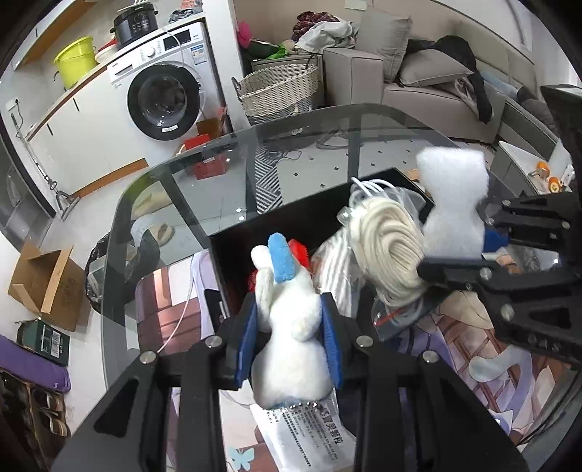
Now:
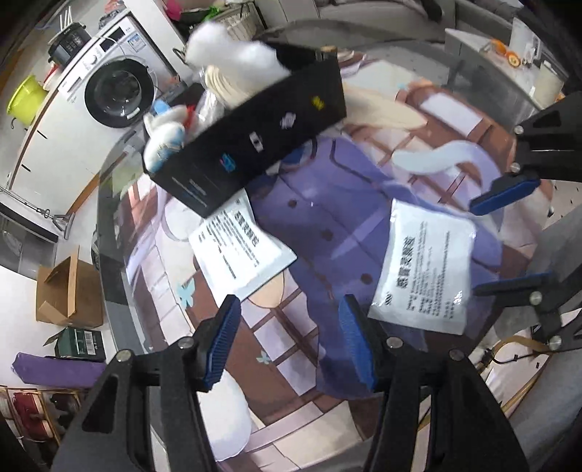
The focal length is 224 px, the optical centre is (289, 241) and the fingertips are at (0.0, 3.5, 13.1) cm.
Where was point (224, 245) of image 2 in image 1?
[301, 435]
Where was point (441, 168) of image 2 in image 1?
[497, 374]
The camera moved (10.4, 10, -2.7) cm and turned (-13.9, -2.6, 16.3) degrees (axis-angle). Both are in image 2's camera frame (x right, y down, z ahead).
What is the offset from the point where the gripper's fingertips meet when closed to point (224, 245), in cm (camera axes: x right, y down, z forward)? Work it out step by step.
Same point in image 1: (301, 435)
Lens distortion: too large to triangulate
Estimated depth ≈ 17.7 cm
Right of the camera ≈ -5.3 cm
Down from the camera ≈ 0.4 cm
Offset = (right, down, depth) − fingertips = (-5.3, 0.4, 17.7) − (0.0, 3.5, 13.1) = (-5.3, -3.1, 4.6) cm
Would closing now pinch that exact spot? no
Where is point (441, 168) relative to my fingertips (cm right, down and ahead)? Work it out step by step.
Same point in image 1: (497, 374)
Lens distortion: too large to triangulate
Estimated depth ≈ 15.0 cm
Right of the camera ≈ 12.8 cm
Down from the camera ≈ -6.2 cm
Offset = (right, down, depth) − fingertips = (12.8, -6.2, 15.0) − (0.0, 3.5, 13.1) = (12.8, -9.7, 1.9) cm
Would closing now pinch that exact spot? no
